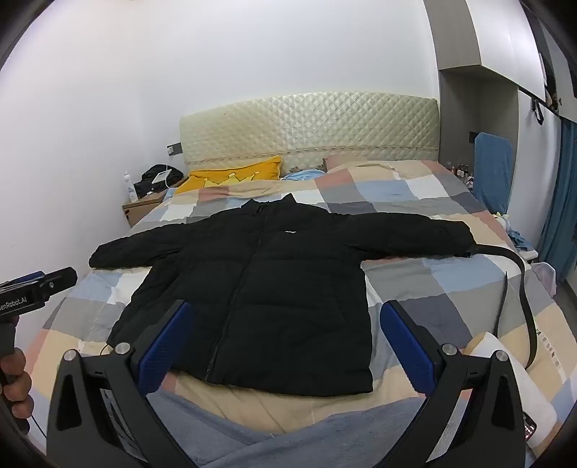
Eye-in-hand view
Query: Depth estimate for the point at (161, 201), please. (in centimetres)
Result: 128.6 centimetres
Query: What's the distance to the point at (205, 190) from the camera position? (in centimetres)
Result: 112.1 centimetres
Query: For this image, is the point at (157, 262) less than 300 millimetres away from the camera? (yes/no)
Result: no
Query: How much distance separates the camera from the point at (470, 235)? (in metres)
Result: 0.538 metres
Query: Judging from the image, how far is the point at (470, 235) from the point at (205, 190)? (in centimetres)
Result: 121.0 centimetres
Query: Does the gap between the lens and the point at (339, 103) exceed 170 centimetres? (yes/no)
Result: no
